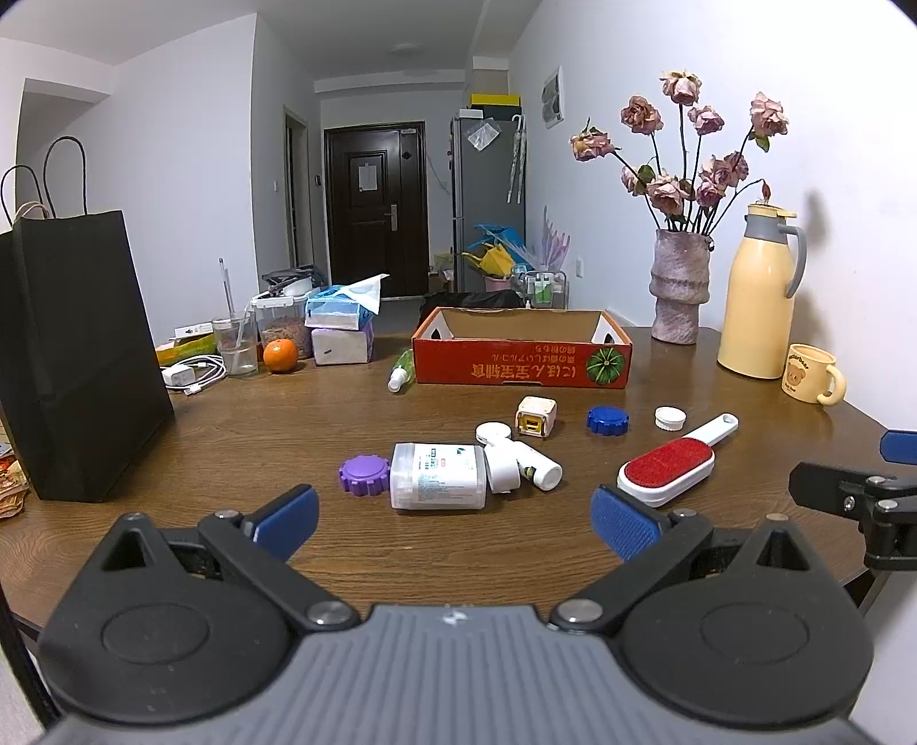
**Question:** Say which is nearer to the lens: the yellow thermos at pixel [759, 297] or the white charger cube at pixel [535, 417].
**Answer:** white charger cube

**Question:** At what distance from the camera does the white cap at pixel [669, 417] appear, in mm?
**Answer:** 498

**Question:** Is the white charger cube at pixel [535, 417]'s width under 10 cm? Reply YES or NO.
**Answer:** YES.

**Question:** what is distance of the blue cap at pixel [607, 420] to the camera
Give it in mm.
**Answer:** 493

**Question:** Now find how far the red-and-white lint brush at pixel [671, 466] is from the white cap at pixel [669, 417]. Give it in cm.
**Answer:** 14.3

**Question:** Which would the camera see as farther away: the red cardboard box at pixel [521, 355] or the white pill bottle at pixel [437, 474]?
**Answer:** red cardboard box

